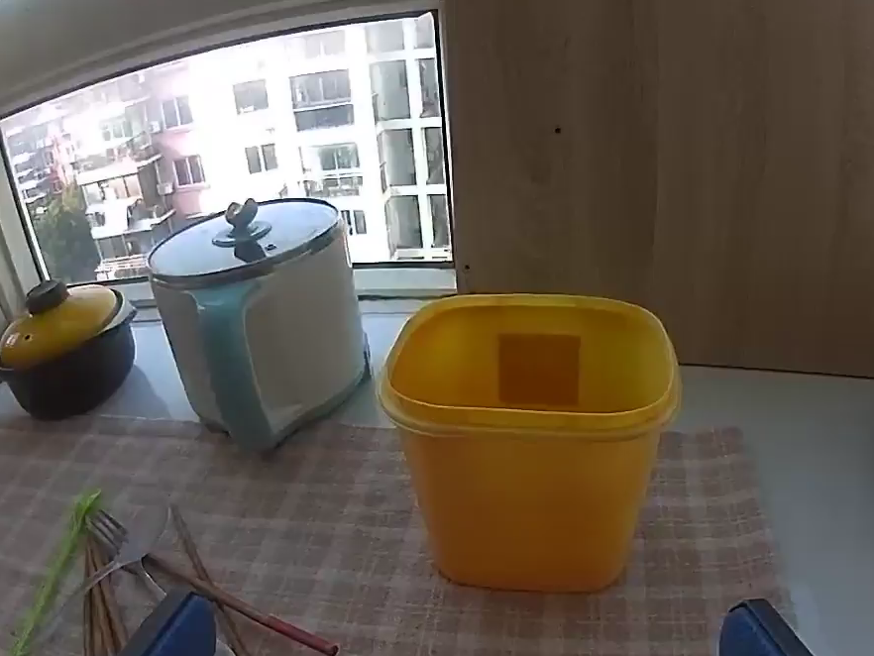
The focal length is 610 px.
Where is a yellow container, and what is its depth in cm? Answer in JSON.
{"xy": [554, 499], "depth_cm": 29.1}
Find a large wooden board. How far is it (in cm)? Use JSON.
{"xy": [741, 128], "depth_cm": 42.5}
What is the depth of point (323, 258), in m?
0.442
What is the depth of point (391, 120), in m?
0.581
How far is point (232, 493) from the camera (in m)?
0.435
